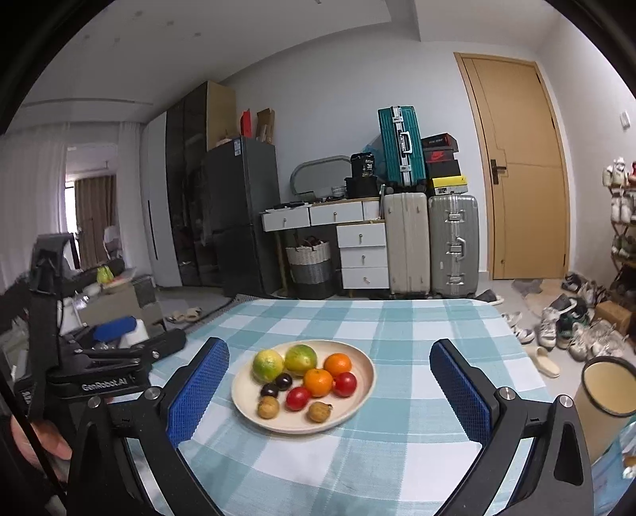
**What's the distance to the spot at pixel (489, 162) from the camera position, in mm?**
1552 millimeters

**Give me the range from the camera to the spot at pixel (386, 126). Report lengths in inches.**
55.9 inches

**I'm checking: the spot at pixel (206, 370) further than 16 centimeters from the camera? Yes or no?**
no

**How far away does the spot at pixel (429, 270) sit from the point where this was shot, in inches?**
61.0 inches

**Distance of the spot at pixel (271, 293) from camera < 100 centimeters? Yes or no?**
no

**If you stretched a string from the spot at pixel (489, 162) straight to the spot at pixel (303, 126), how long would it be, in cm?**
170.0 centimeters

